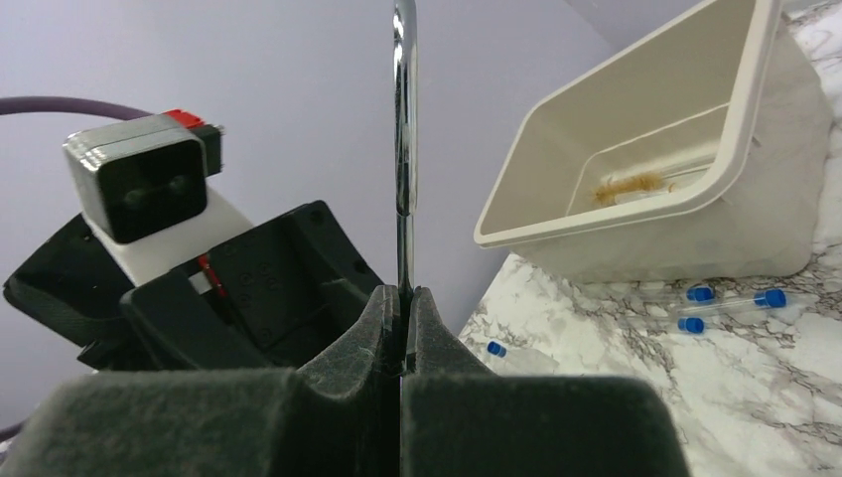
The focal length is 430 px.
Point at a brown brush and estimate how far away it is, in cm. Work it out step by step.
Position in the image: (647, 181)
Opposite edges: (594, 198), (661, 176)
Size in the image = sqrt((661 - 594)^2 + (198 - 176)^2) = 71 px
Real size ≈ 8.5 cm
Distance = focal length * real size / size in the image = 430 * 8.5 / 71 = 51.5 cm
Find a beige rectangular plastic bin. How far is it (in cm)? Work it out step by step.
Position in the image: (700, 109)
Opposite edges: (649, 36), (656, 279)
Size in the image = sqrt((656 - 649)^2 + (279 - 36)^2) = 243 px
Real size ≈ 23.0 cm
Distance = focal length * real size / size in the image = 430 * 23.0 / 243 = 40.7 cm
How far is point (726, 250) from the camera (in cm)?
31.6
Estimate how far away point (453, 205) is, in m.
0.728
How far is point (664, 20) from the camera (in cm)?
64.4
